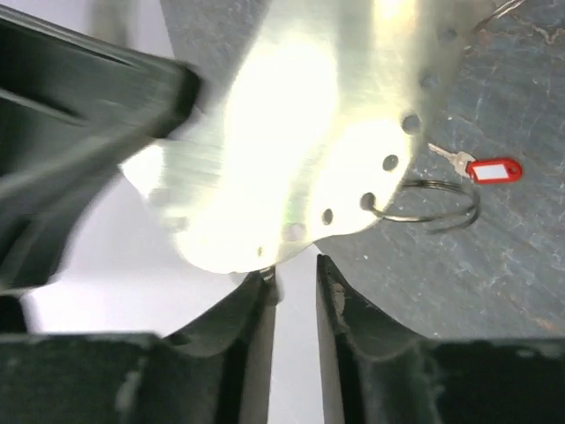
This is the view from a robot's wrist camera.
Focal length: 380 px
Does reaching the red tag mean moving the hand left or right?
Answer: Right.
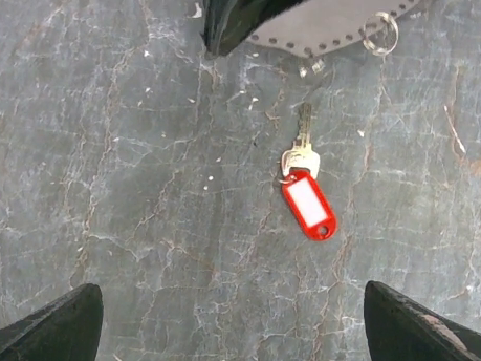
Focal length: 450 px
Does reaching the red tag mean moving the hand left or right?
Answer: Right.
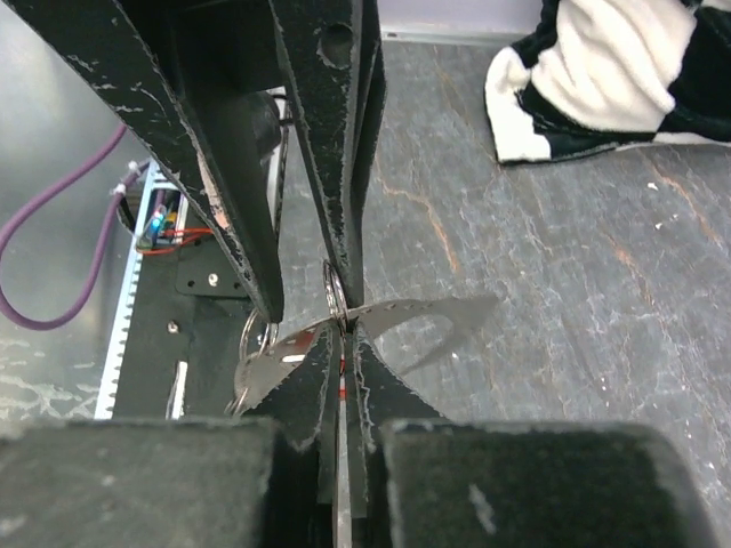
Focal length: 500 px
Does reaching the black-and-white checkered pillow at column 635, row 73 mean moving the hand left or right?
Answer: Right.
